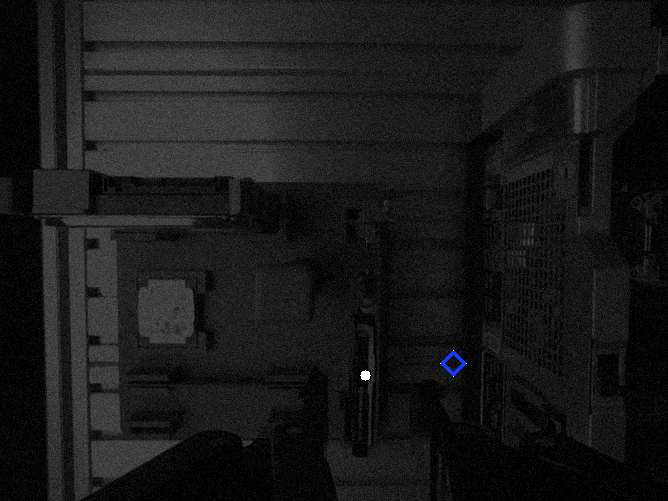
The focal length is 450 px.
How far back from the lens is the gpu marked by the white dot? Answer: 289 mm
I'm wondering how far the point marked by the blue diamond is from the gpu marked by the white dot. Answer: 112 mm
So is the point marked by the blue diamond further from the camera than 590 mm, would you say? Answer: no
